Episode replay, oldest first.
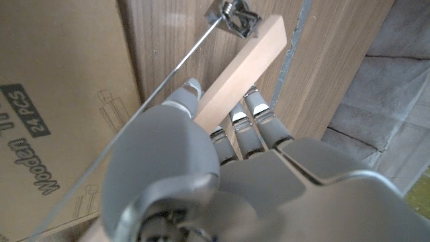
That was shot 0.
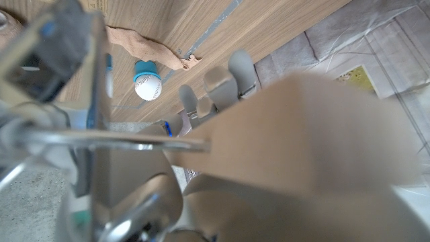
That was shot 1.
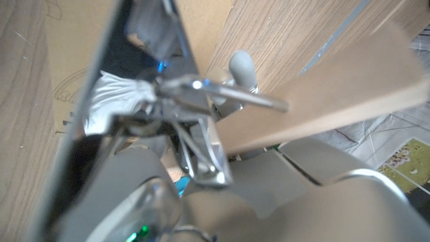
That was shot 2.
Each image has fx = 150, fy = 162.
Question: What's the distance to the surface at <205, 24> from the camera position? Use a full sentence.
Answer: In this image, the depth of the surface at <205, 24> is roughly 6.6 inches.

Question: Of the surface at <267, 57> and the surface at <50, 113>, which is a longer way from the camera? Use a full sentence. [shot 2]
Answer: Looking at the surface at <267, 57> and the surface at <50, 113>, the one further back is the surface at <267, 57>.

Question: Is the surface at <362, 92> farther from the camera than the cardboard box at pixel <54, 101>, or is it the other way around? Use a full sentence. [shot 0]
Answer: Measured from the camera, the farther of the surface at <362, 92> and the cardboard box at pixel <54, 101> is the surface at <362, 92>.

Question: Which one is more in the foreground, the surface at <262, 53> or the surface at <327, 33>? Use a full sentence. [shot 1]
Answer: The surface at <262, 53> and the surface at <327, 33> differ in depth, and the closer of them is the surface at <327, 33>.

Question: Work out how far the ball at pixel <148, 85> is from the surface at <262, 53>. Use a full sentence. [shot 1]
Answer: As the crow flies, the ball at pixel <148, 85> to the surface at <262, 53> is 15.7 inches.

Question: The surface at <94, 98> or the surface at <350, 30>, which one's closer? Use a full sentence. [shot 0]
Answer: Of the surface at <350, 30> and the surface at <94, 98>, the lower depth value goes to the surface at <94, 98>.

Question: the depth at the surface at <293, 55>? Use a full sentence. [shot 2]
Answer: The distance from the camera to the surface at <293, 55> is 12.0 inches.

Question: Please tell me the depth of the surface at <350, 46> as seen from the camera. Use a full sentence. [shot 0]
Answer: From where the picture was taken, the surface at <350, 46> is about 12.7 inches away.

